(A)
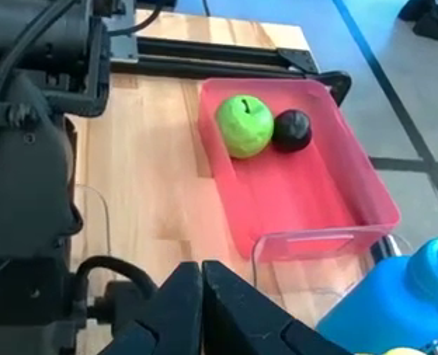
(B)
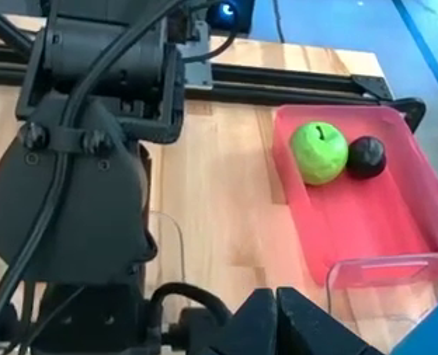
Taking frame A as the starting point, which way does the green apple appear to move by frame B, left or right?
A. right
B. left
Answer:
A
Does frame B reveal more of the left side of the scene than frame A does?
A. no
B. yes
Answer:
B
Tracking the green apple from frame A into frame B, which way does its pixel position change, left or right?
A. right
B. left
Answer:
A
